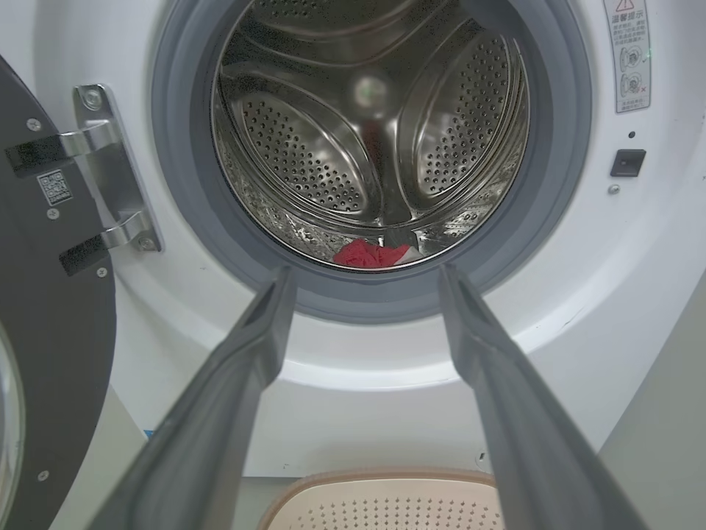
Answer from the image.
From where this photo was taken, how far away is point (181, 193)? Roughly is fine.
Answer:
approx. 32 cm
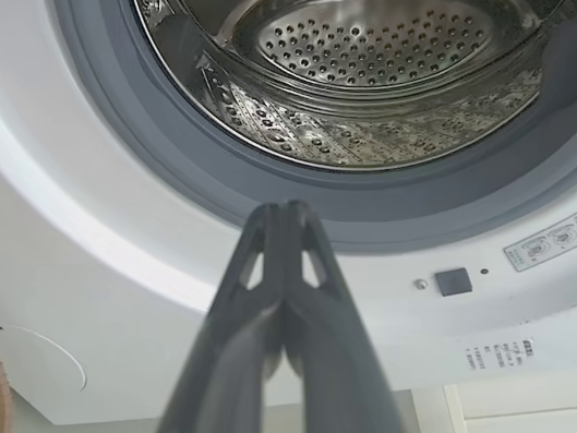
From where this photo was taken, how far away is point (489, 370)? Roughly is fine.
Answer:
approx. 41 cm
